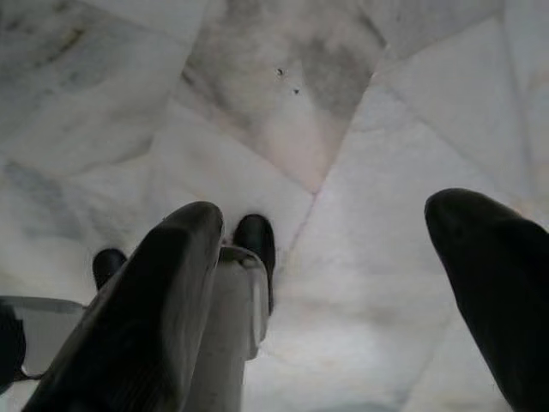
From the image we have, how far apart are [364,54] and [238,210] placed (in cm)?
35.1

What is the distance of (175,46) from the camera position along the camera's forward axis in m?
0.603

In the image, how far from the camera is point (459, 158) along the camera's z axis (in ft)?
2.000

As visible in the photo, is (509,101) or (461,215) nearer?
(461,215)

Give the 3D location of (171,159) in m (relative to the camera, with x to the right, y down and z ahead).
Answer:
(-0.187, -0.075, 0.619)

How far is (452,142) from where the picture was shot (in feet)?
1.994

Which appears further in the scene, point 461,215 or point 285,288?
point 285,288

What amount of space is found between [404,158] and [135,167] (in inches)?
18.95

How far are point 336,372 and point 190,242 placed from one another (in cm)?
66.9

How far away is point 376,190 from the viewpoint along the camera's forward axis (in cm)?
61.6

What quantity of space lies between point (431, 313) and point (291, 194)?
1.113ft

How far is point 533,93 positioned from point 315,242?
460 mm

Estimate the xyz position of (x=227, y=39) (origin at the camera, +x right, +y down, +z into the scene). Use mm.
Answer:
(-83, -280, 601)

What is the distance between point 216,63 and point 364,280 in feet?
1.538

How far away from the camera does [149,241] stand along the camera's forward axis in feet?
0.240

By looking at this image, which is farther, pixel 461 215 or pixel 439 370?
pixel 439 370

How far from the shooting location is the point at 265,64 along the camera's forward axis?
1.978ft

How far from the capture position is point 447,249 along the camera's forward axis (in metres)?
0.088

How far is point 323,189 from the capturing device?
2.025ft

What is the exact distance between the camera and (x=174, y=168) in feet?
2.033

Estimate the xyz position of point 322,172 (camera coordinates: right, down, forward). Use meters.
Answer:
(0.084, -0.050, 0.615)
